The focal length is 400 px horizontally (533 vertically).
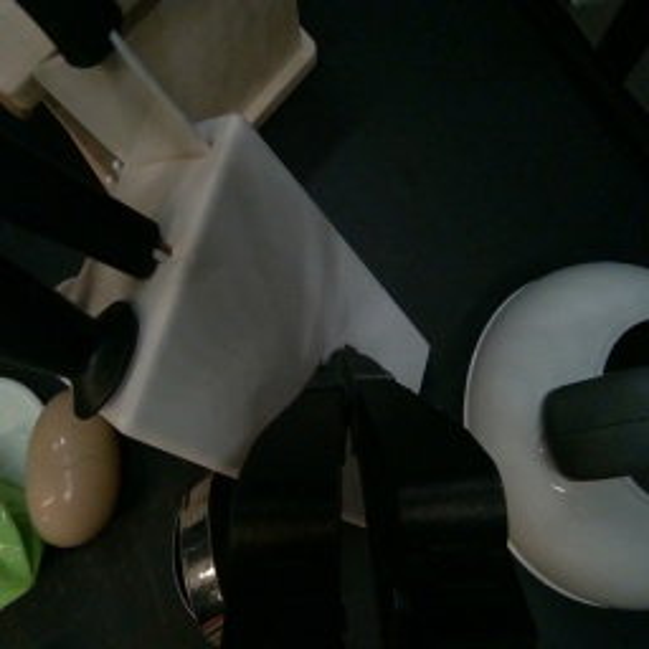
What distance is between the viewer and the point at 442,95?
0.239m

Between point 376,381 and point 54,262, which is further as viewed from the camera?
point 54,262

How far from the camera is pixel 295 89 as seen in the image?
247 mm

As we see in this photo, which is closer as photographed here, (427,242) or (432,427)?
(432,427)

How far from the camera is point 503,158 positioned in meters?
0.226

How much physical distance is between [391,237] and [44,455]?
0.602 ft

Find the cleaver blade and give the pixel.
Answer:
(242, 280)

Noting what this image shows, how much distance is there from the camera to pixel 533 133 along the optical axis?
0.228 m

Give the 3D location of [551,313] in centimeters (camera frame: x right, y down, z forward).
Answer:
(10.0, -0.3, 17.5)

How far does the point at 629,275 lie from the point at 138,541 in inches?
9.58

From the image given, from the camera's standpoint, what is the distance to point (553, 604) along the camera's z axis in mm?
174

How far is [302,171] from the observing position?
0.765ft

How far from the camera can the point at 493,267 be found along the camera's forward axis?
212 millimetres

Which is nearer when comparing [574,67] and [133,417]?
[133,417]

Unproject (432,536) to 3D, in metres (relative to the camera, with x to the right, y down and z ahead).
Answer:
(0.019, 0.029, 0.071)

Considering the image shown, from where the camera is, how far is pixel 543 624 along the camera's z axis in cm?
17.2

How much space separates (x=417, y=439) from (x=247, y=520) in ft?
0.125

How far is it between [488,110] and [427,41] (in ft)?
0.171
